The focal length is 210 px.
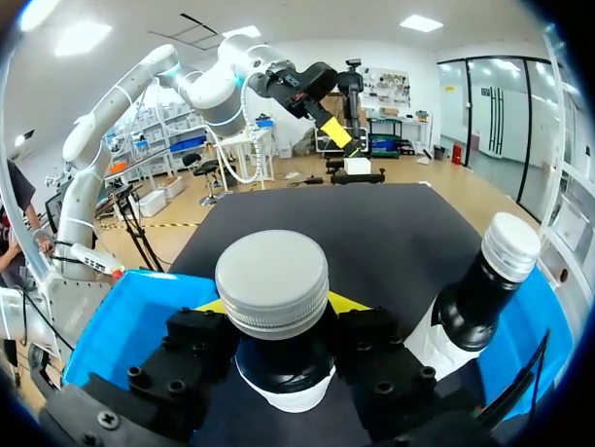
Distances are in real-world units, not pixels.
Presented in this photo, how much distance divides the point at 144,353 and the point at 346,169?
2.515 metres

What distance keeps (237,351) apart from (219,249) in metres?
0.327

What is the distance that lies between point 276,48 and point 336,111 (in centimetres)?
184.4

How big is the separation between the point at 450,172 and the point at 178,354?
12.591ft

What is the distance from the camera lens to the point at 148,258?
134.6cm

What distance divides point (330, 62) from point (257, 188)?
295.3 centimetres

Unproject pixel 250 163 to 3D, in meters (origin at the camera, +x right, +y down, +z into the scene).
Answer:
(-0.740, -0.952, 3.092)

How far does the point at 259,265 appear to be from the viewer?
3.00 inches

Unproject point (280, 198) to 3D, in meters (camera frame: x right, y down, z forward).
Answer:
(-0.047, -0.070, 0.566)

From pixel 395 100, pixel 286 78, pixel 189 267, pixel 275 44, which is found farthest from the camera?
pixel 395 100

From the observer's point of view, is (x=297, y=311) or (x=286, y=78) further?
(x=286, y=78)

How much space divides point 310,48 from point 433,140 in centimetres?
332.9

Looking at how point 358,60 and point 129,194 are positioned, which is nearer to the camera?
point 129,194

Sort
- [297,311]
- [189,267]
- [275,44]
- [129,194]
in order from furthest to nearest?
1. [275,44]
2. [129,194]
3. [189,267]
4. [297,311]

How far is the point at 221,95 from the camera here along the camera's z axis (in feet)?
1.065

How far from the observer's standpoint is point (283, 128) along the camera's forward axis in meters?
3.726

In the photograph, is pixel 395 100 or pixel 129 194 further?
pixel 395 100

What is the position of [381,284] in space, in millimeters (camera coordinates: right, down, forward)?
(129, 94, 287)

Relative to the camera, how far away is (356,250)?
1.181 feet

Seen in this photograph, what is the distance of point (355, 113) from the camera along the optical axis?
2.057 m

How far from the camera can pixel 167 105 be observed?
322.4cm

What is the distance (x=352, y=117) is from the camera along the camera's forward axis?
6.845 ft

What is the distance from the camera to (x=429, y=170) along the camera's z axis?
2795 millimetres
